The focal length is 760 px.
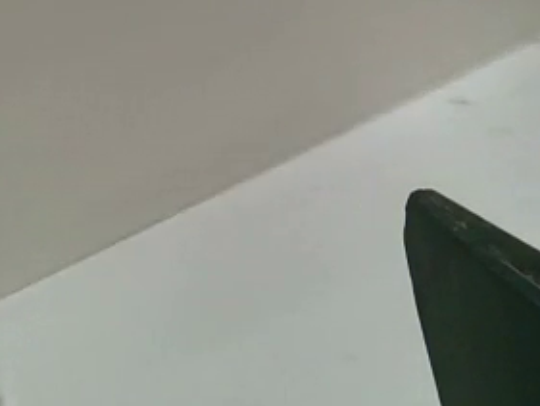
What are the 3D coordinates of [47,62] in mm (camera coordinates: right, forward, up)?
(-138, 454, 86)

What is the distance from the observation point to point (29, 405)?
619 mm

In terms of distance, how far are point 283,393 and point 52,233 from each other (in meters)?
0.222

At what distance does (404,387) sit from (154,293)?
211mm

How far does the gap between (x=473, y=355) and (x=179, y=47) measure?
0.391 meters

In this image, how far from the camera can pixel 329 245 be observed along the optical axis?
1.919 feet

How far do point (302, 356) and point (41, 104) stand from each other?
25.3cm

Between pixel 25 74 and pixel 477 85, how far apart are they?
34.1 centimetres

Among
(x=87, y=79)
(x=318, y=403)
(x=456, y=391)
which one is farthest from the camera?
(x=318, y=403)

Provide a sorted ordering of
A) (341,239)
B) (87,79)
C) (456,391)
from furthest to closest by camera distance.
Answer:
(341,239) → (87,79) → (456,391)

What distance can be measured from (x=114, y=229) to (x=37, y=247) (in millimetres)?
64

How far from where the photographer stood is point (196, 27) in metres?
0.469

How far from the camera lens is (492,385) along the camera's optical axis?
11.1cm

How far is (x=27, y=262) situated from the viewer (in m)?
0.637

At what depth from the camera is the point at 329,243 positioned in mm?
586

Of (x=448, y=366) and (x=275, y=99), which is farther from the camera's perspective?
(x=275, y=99)

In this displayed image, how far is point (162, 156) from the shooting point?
57.1cm

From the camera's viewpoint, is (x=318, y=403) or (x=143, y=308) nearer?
(x=318, y=403)

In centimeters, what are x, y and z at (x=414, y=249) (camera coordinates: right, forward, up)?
(2.7, 14.8, -0.8)

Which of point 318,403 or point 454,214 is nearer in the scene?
point 454,214

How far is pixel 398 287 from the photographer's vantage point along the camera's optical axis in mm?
553

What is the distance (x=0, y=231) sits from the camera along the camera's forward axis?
1.925 ft

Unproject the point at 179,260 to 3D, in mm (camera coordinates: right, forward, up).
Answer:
(-74, 626, -46)
